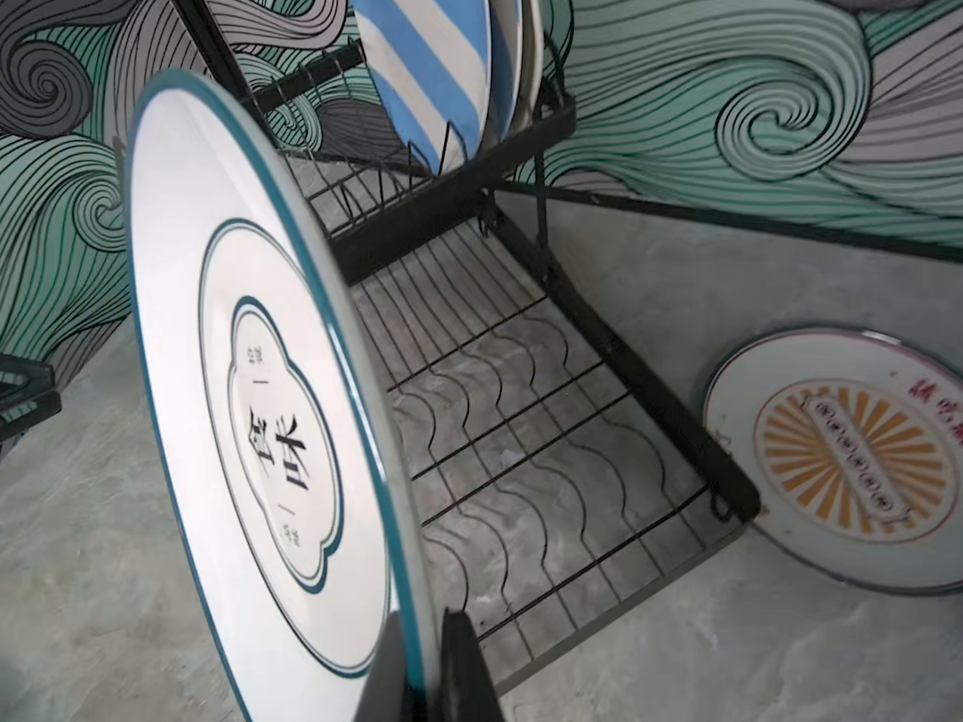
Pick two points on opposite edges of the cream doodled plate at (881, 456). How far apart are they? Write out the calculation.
Actual size ≈ 18.2 cm
Opposite edges: (813, 564), (922, 354)
Size in pixels = √((922 - 813)² + (564 - 354)²) = 237 px
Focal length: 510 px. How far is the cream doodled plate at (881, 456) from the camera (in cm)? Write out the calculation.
Distance = focal length · actual size / size in pixels = 510 · 18.2 / 237 = 39.2 cm
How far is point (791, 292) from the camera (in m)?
0.475
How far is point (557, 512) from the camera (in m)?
0.413
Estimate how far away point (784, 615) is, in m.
0.347
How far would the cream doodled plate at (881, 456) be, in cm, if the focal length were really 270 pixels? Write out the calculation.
Distance = focal length · actual size / size in pixels = 270 · 18.2 / 237 = 20.7 cm
